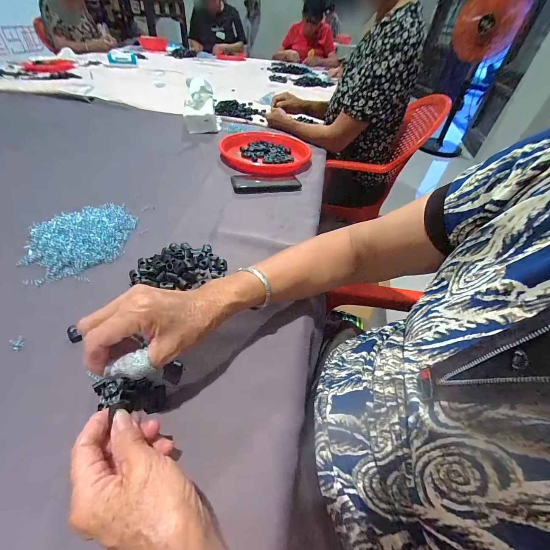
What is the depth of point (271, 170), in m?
0.723
